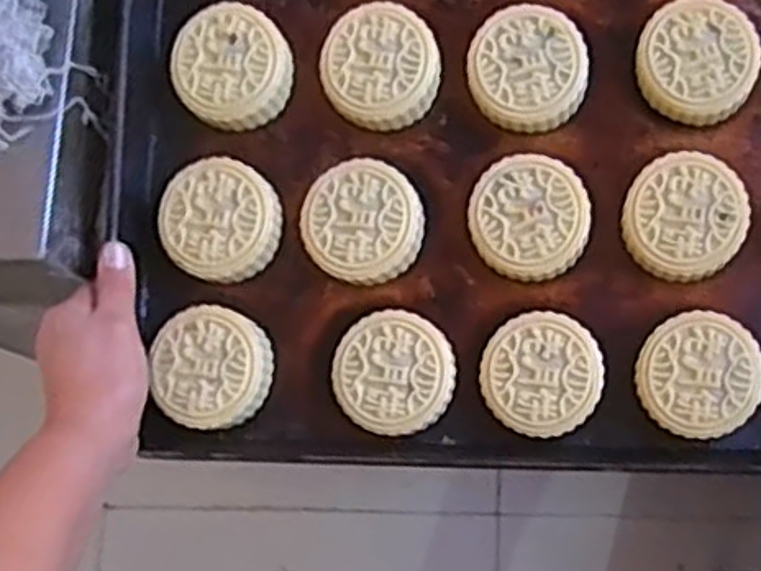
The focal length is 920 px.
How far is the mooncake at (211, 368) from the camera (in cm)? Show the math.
Endpoints: (209, 304), (209, 432)
Real size ≈ 7.6 cm
Size in pixels = 432 - 304 = 128 px
Distance from the camera = focal length * real size / size in pixels = 920 * 7.6 / 128 = 54.6 cm
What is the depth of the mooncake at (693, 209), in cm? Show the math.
Endpoints: (685, 151), (685, 282)
Real size ≈ 7.7 cm
Size in pixels = 282 - 151 = 131 px
Distance from the camera = focal length * real size / size in pixels = 920 * 7.7 / 131 = 54.1 cm
